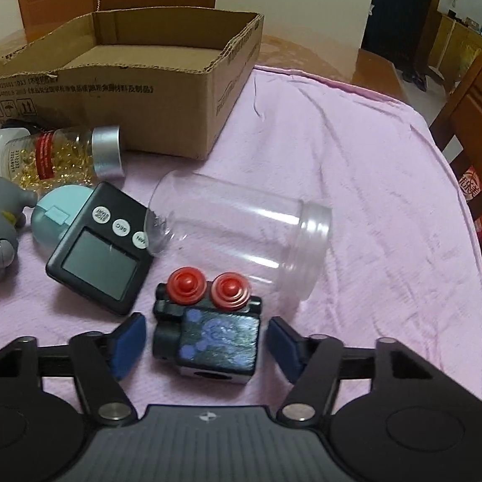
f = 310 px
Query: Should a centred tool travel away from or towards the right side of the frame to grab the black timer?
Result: away from
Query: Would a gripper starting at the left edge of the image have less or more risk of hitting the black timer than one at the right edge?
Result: more
